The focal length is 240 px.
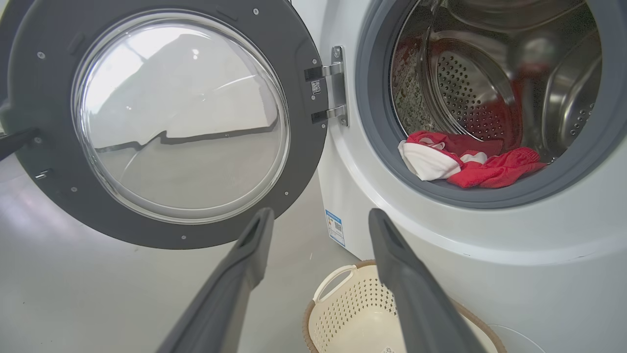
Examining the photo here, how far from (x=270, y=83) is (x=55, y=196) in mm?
322

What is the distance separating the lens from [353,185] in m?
0.49

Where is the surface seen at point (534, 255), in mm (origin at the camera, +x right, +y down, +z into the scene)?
(265, 94, 272)

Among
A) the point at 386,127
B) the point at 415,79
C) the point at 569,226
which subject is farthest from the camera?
the point at 415,79

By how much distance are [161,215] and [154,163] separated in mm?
81

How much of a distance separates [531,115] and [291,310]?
0.69 meters

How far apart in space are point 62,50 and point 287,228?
0.65 metres

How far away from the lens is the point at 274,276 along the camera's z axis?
2.086ft

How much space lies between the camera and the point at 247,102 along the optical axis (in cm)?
35.7

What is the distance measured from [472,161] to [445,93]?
1.012 ft

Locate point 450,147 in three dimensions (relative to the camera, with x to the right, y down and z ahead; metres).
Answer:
(0.253, -0.051, 0.431)

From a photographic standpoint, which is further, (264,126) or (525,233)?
(264,126)

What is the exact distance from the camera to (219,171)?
0.38 m

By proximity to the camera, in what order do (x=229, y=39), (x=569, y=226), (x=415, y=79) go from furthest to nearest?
(x=415, y=79), (x=229, y=39), (x=569, y=226)

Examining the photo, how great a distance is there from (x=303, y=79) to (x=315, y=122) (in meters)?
0.08

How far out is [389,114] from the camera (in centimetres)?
43.3

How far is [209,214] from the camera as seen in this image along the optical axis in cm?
39.6

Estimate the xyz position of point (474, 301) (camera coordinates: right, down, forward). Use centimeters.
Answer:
(25.5, 19.7, 36.4)

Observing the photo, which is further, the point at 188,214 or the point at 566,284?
the point at 188,214

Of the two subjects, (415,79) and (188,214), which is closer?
(188,214)

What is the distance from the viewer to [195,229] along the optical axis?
1.281 feet

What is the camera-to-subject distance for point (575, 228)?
232 millimetres

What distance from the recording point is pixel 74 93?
27.2 centimetres
